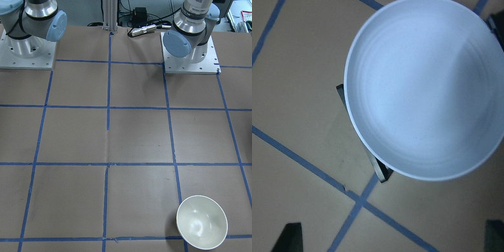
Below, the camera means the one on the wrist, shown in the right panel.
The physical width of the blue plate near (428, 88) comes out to 0.185 metres.
